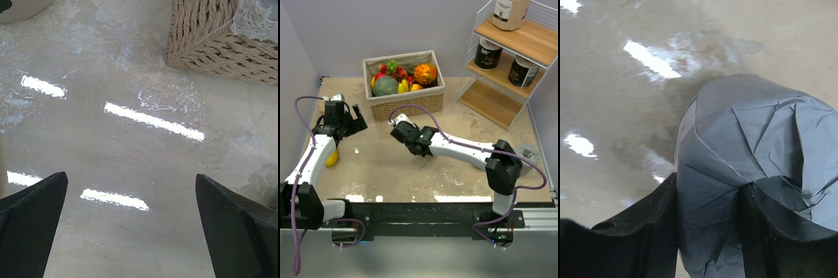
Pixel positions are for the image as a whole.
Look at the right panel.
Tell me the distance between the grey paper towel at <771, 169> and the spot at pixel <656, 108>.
0.141 meters
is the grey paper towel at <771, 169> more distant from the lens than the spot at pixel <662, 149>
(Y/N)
N
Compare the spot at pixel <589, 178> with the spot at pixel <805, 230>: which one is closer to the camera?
The spot at pixel <805, 230>
